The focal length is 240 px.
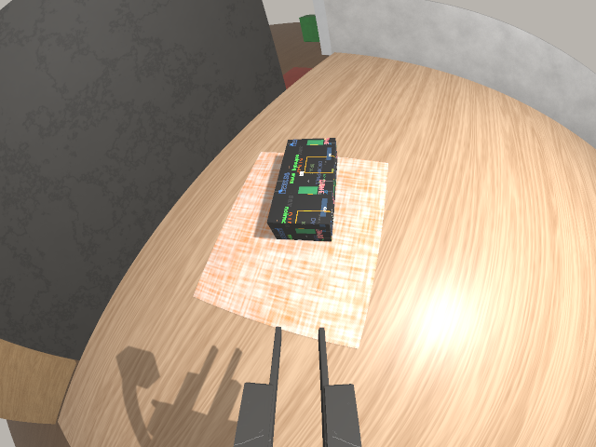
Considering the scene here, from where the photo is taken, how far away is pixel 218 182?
1.365ft

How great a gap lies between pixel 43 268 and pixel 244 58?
921mm

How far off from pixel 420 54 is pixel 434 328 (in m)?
0.73

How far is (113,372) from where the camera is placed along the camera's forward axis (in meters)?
0.26

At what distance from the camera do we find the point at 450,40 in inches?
16.58

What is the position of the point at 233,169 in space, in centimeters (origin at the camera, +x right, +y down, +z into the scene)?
(-12.2, -10.1, 42.6)

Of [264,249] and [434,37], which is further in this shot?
[434,37]

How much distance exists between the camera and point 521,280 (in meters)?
0.22

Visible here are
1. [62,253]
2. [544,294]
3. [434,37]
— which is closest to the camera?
[544,294]

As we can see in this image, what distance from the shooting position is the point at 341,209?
335 millimetres

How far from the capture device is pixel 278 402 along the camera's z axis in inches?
8.62

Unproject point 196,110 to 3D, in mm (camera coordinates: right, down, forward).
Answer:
(-319, -357, 637)

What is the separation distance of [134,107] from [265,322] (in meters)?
0.61

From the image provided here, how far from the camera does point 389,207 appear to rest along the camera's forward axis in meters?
0.32

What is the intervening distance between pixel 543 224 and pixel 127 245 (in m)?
1.01

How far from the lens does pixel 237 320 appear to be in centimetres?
28.1
